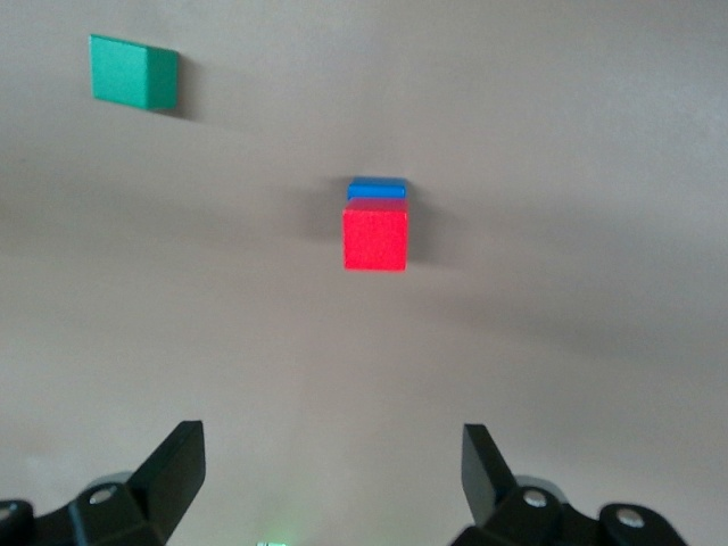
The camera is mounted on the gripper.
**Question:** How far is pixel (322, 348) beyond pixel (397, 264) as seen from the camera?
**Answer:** 15.0 cm

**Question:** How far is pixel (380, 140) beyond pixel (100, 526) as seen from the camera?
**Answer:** 31.0 cm

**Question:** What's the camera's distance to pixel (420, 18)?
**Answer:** 36.6 cm

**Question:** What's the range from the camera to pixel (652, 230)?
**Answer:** 41.2 cm

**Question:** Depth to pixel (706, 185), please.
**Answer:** 39.3 cm

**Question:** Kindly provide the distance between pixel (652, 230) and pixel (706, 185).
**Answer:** 5.7 cm

